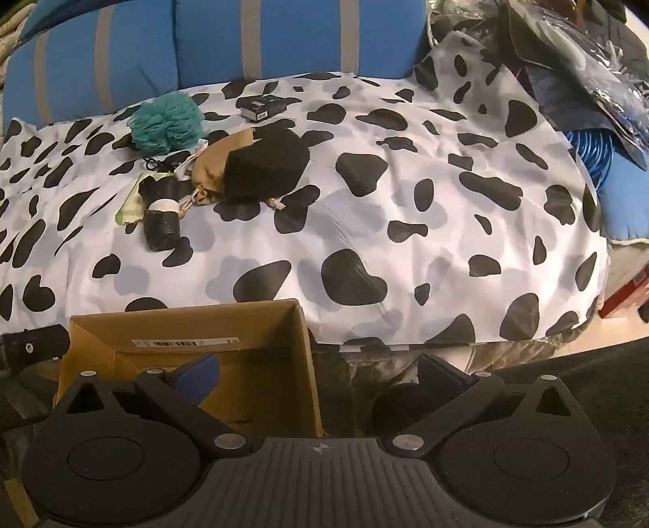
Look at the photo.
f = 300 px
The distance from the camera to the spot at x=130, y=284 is 302 millimetres.
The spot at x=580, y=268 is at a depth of 319 millimetres.
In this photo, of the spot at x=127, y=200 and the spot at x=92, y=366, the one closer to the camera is the spot at x=92, y=366.
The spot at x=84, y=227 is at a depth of 309 millimetres.
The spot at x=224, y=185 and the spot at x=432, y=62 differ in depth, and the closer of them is the spot at x=224, y=185.
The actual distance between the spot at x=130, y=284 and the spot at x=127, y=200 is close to 136 millimetres.
